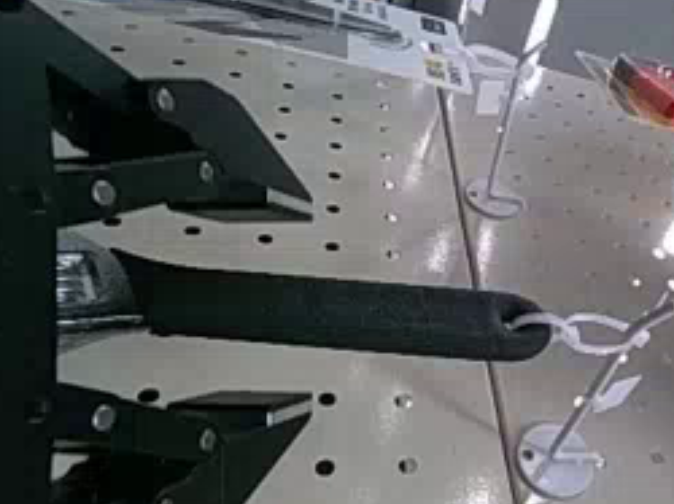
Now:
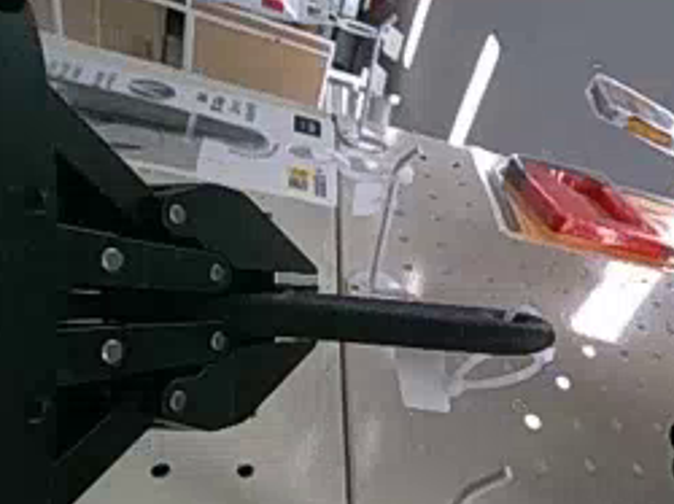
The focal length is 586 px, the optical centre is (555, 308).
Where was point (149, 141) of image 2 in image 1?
[304, 33]
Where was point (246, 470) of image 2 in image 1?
hidden
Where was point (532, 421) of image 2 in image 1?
hidden
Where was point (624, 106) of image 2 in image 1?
out of view
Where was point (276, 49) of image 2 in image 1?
hidden
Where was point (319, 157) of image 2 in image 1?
[448, 52]
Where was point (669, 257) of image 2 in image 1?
out of view
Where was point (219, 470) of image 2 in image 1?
hidden
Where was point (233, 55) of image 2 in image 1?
hidden
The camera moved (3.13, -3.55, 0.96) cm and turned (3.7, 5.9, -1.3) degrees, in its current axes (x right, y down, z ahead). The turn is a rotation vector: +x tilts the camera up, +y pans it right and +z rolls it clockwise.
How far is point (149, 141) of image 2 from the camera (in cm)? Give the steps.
In image 1: (304, 33)
Lens distortion: small
Without the rotation = (304, 33) rotated by (-3.7, -5.9, 1.3) degrees = (244, 59)
Parallax in x = 244 - 149 = 95 px
Pixels from centre = 244 - 555 = -311 px
Depth = (focal length * move right - pixels from centre * move ahead) / parallax = (586 * 3.13 - (-311) * 0.96) / 95 = (1834.18 - (-298.56)) / 95 = 2132.74 / 95 = 22.4 cm
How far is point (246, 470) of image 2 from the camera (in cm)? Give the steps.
In image 1: hidden, so can't triangulate
Estimated depth ~ 23.7 cm
